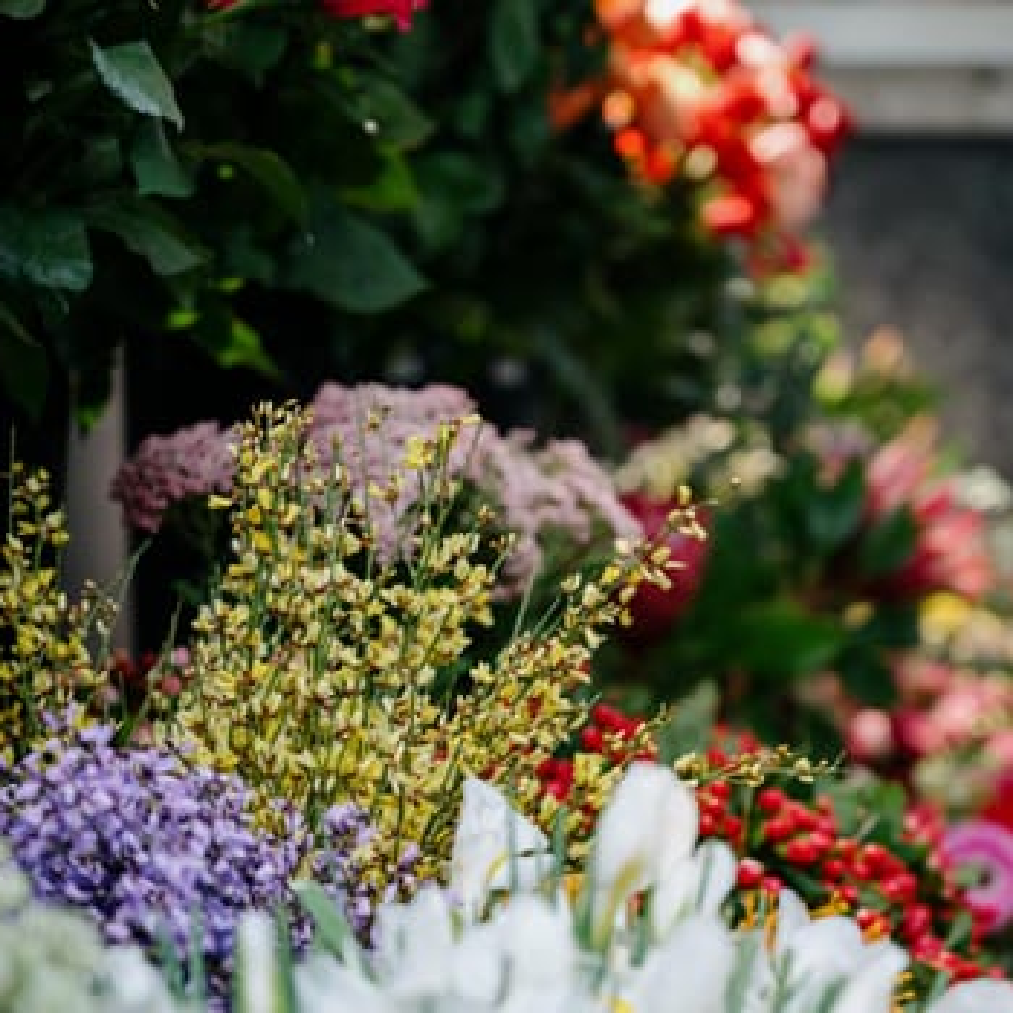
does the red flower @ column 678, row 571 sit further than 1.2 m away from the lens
Yep
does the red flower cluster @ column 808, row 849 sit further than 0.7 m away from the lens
Yep
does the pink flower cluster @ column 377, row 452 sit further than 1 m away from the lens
Yep
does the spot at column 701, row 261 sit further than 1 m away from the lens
Yep
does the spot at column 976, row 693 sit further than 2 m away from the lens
Yep
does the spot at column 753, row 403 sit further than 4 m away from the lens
Nope
